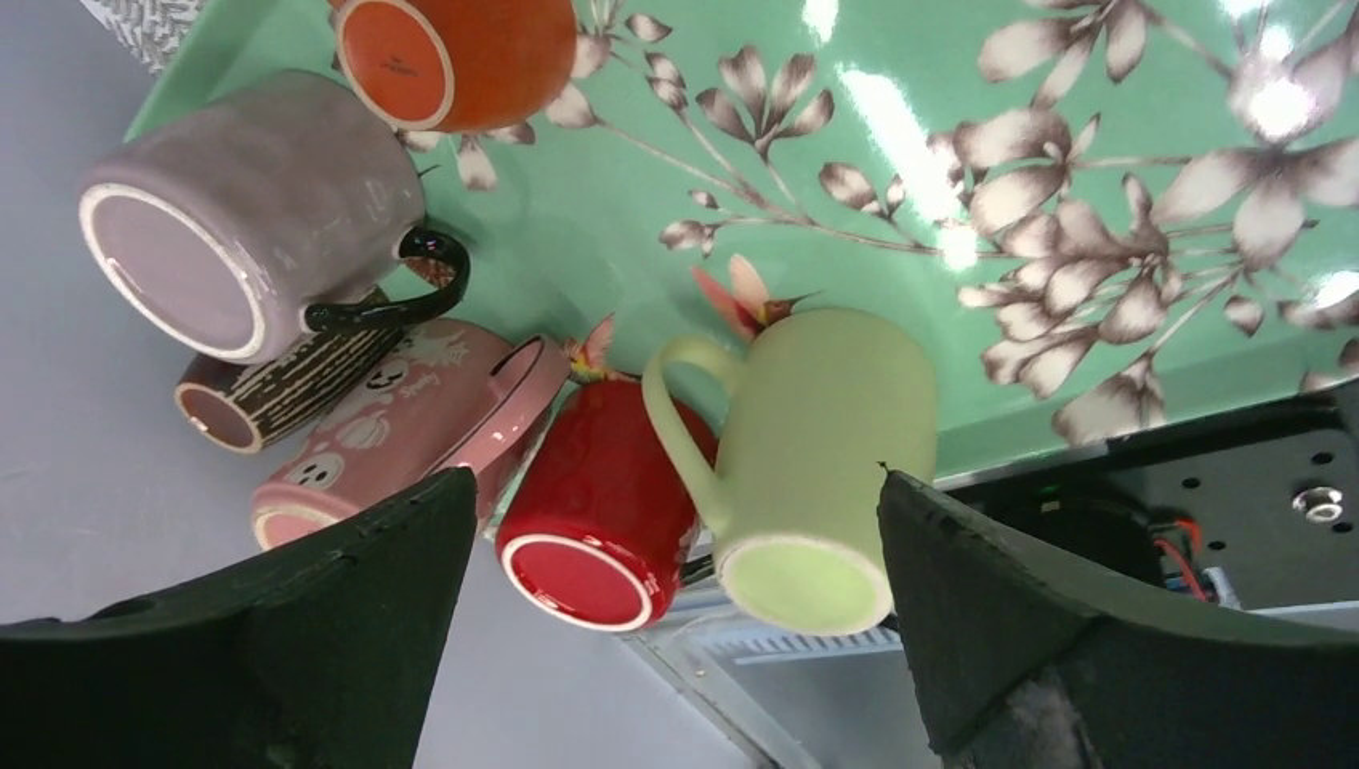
The green tray at 635,169 is the target. Which way does the brown cup at 247,404 have to move in the image to reach it, right or left?
Answer: right
Does the lavender mug at 252,209 measure over 0.049 meters across? Write 1 for yes and 0 for no.
Answer: 1
Is the lavender mug at 252,209 found to the left or right of the green tray at 635,169 in this wrist-cam image?
Answer: left
